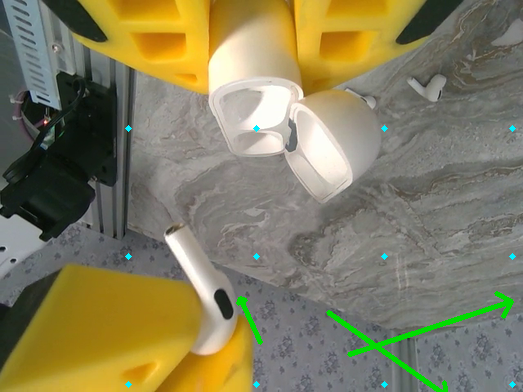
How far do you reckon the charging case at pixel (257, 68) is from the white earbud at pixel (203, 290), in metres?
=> about 0.049 m
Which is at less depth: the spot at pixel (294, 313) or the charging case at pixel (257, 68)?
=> the charging case at pixel (257, 68)
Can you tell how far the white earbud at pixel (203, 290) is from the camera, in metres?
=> about 0.072 m
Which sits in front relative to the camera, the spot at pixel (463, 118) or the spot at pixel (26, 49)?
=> the spot at pixel (463, 118)
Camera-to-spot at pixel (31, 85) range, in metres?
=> about 0.407 m
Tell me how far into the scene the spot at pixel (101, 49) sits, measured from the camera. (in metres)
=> about 0.065 m
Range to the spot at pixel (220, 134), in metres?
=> about 0.397 m
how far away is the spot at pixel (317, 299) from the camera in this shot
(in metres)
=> about 0.704 m
